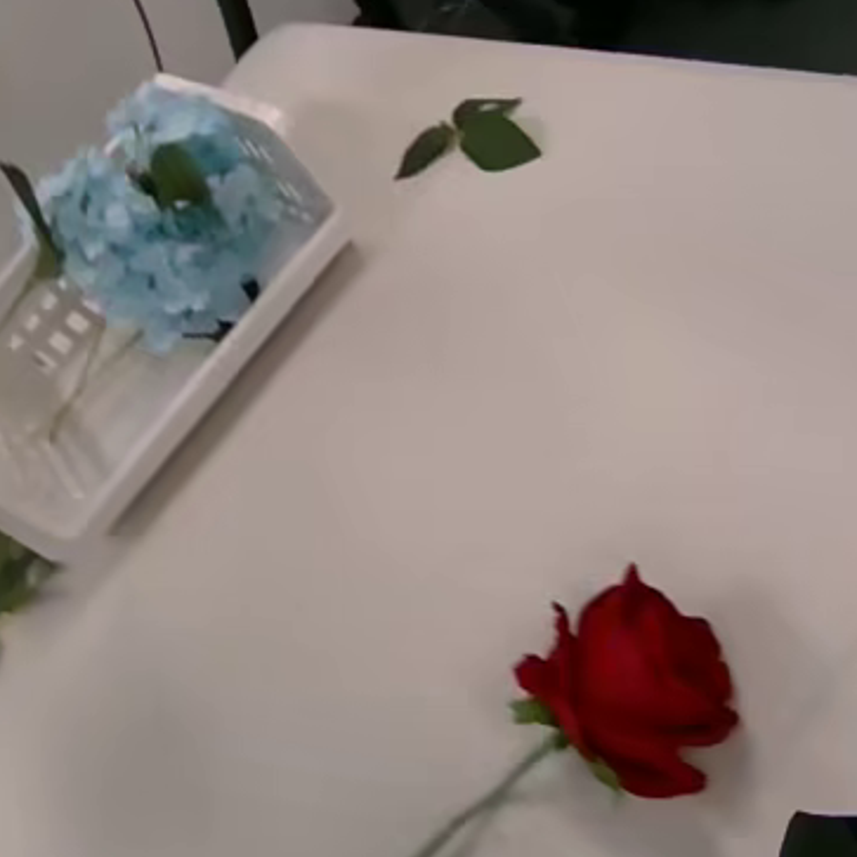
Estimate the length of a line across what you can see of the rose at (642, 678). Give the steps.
Actual size ~ 7.3 cm
Edge pixels: (584, 758), (688, 617)
Size in pixels = sqrt((688 - 584)**2 + (758 - 617)**2) = 175 px
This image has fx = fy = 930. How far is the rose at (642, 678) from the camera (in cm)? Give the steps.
Distance = focal length * actual size / size in pixels = 930 * 7.3 / 175 = 38.8 cm
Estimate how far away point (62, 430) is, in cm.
84.2
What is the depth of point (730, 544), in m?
0.427
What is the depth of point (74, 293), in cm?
88.4
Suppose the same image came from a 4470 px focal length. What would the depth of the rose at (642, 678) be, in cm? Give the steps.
Distance = focal length * actual size / size in pixels = 4470 * 7.3 / 175 = 186.5 cm
